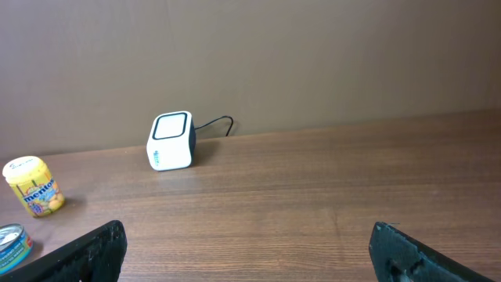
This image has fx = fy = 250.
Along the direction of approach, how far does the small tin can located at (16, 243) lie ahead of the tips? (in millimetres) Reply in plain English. In the pointing direction, the distance still to close between the jaws and the small tin can located at (16, 243) is 186 millimetres.
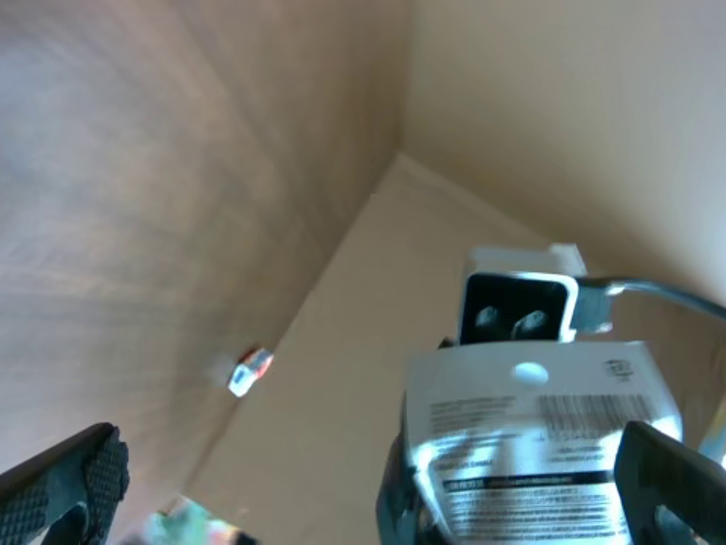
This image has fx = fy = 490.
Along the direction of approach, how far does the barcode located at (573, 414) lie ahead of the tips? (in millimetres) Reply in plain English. In the pointing direction, the distance still to close between the jaws and the barcode located at (573, 414) is 30 millimetres.
